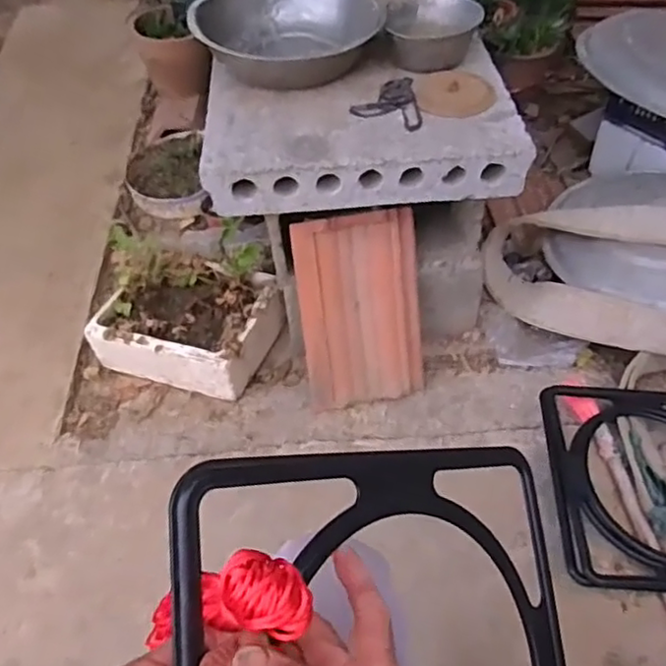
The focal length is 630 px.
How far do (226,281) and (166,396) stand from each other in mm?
246

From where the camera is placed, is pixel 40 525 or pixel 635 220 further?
pixel 635 220

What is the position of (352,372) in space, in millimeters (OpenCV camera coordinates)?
(38, 70, 1140)

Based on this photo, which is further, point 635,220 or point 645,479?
point 635,220

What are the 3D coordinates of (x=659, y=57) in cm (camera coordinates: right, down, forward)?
(71.6, -60.3, 135.3)

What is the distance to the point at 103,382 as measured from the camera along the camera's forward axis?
4.063 ft

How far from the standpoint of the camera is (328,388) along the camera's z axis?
44.90 inches

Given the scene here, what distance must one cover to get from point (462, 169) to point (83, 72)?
156.8 centimetres

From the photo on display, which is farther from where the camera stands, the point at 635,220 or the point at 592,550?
the point at 635,220

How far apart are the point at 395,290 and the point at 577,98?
3.736 ft

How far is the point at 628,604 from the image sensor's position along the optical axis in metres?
0.881

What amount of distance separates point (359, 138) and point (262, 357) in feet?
1.541

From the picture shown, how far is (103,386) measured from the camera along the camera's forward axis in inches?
48.41

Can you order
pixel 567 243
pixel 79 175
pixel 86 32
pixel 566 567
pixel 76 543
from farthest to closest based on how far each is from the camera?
pixel 86 32
pixel 79 175
pixel 567 243
pixel 76 543
pixel 566 567

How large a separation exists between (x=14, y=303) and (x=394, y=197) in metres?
0.882

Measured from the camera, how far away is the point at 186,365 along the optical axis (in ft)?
3.775

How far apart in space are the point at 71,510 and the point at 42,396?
26.7 centimetres

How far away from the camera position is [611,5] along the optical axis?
197.2 centimetres

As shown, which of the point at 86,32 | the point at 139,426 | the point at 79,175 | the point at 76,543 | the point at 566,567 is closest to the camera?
the point at 566,567

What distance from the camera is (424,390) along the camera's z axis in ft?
3.884

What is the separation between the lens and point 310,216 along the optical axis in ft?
3.370

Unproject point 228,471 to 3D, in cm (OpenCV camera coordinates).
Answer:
(-5.9, 7.9, 36.6)

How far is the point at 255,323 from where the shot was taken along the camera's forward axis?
1181 mm
